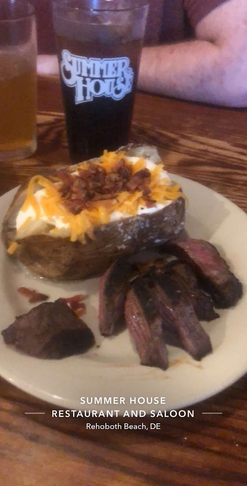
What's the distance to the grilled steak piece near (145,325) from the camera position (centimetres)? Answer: The grilled steak piece near (145,325) sits about 41.7 cm away.
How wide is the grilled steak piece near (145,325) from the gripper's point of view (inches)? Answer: Around 0.9 in across.
